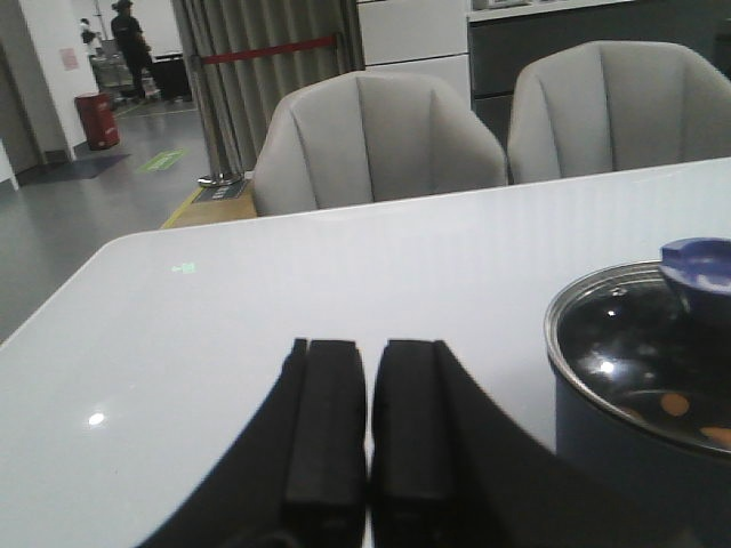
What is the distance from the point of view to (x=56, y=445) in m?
0.43

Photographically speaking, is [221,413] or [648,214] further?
[648,214]

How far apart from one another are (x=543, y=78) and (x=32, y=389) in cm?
101.4

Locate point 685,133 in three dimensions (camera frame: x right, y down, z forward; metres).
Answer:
(0.624, -0.226, 1.104)

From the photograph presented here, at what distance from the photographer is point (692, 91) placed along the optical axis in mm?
1090

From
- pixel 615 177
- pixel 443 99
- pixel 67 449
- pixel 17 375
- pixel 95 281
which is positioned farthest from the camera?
pixel 443 99

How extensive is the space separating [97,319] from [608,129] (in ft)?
3.33

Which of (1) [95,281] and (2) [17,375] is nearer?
(2) [17,375]

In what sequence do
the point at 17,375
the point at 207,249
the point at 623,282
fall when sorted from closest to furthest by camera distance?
the point at 623,282, the point at 17,375, the point at 207,249

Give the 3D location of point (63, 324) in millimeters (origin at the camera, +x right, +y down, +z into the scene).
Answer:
(-304, 76, 567)

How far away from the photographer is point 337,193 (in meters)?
1.13

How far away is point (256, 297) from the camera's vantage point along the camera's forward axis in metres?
0.62

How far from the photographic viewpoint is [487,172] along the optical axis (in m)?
1.05

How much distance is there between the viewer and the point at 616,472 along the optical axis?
0.923 ft

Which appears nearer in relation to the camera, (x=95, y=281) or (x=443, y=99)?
(x=95, y=281)

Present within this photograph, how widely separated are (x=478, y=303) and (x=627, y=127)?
78.4 cm

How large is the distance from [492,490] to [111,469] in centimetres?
40.4

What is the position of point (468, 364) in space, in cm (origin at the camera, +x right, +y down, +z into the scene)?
(8.4, 9.5, 46.0)

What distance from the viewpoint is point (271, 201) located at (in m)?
1.03

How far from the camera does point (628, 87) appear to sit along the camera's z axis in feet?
3.72

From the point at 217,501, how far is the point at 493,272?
56.7 cm

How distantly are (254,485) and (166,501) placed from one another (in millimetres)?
343

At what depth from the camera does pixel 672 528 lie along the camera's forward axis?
64 mm
